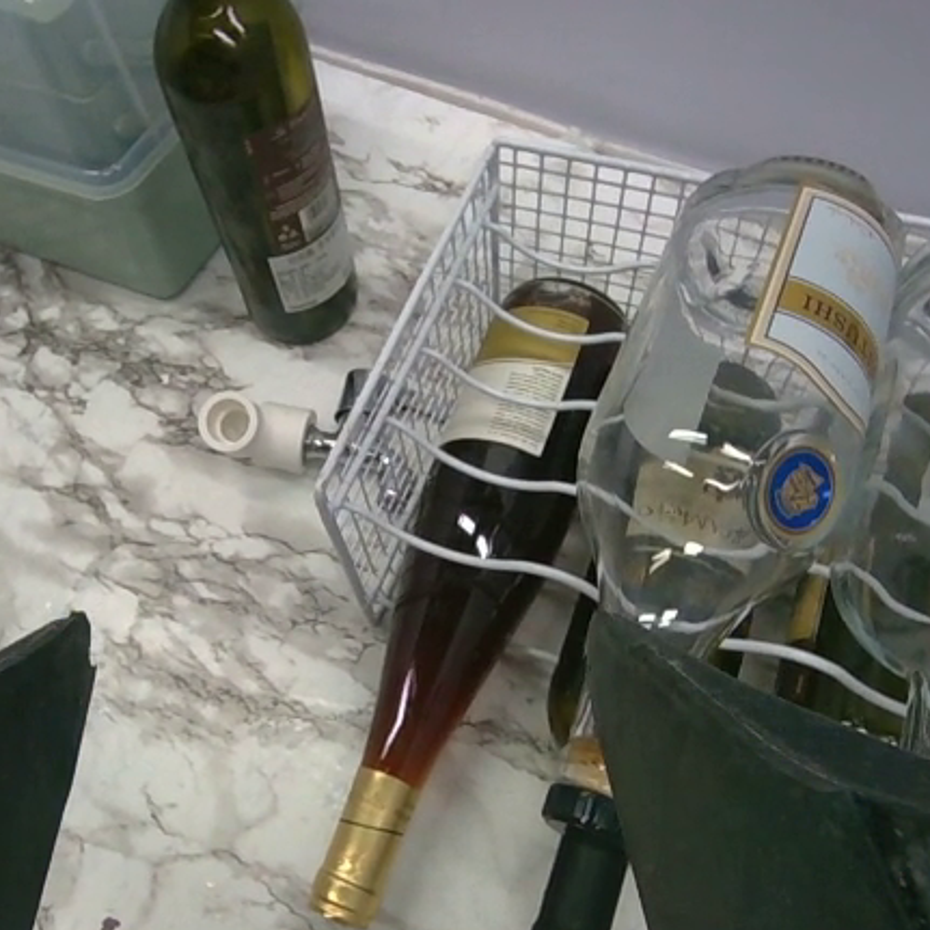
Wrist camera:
Query: Which side edge, left or right, could the white fitting reach only after the longer sideways trip?
(1) right (2) left
Result: (1) right
Query: Suppose the gripper picks items starting from the bottom of the frame and working up. Which of the white fitting or the wine bottle located at (236, 70) does it pick first?
(1) the wine bottle (2) the white fitting
Result: (2) the white fitting
Query: If a tag for the gripper must sit beside it facing the wine bottle located at (236, 70), should it go on the gripper's right or left side?
(1) right (2) left
Result: (2) left
Query: Laying a cloth over one half of the frame, left or right, which half leaves the white fitting covered?
(1) right (2) left
Result: (2) left
Query: If I rotate the picture 270 degrees clockwise, is the gripper below or above the wine bottle located at (236, 70)?
(1) below (2) above
Result: (2) above
